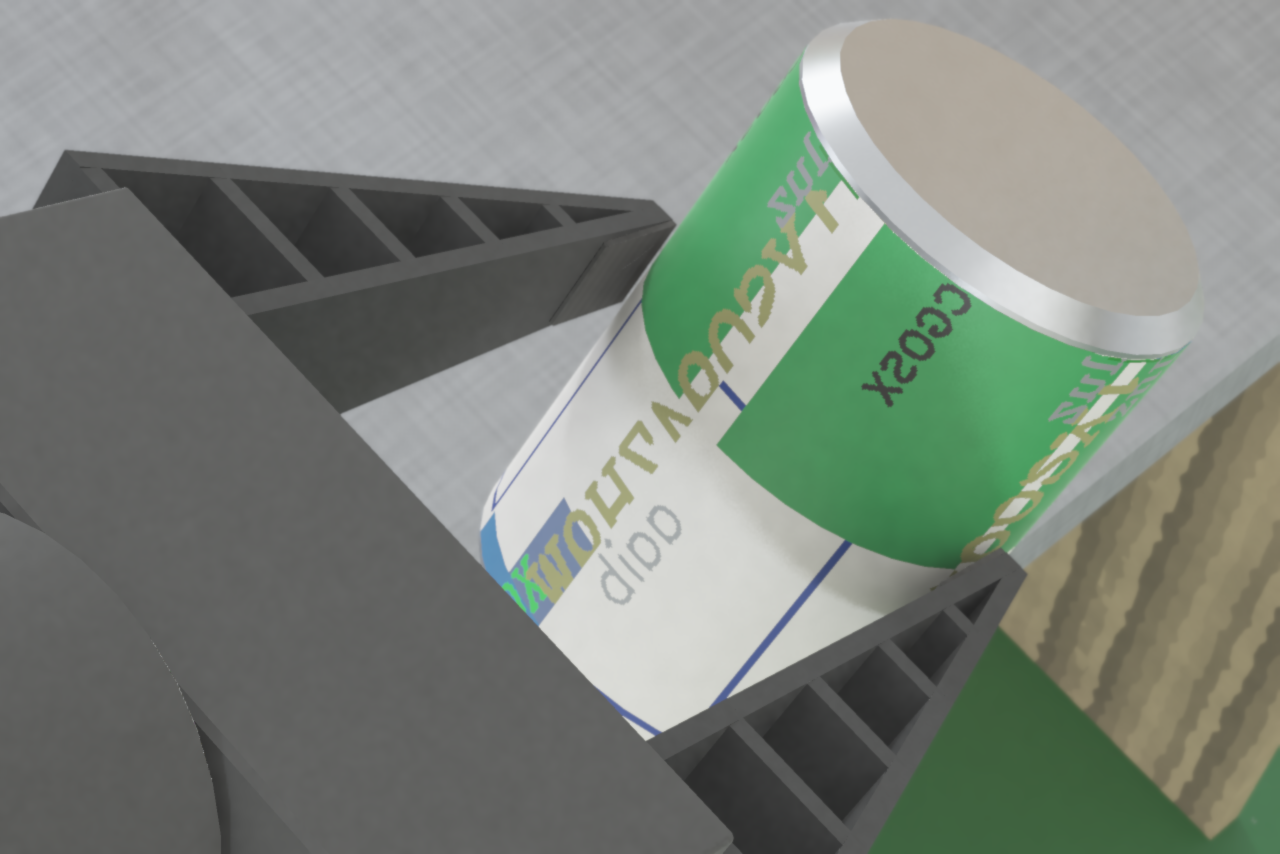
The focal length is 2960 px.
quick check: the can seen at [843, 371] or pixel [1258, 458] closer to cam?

That's the can seen at [843, 371].

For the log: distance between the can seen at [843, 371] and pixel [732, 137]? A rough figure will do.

Around 46 centimetres, point to point.

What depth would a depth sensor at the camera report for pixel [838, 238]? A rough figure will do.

I'd say 43 centimetres.

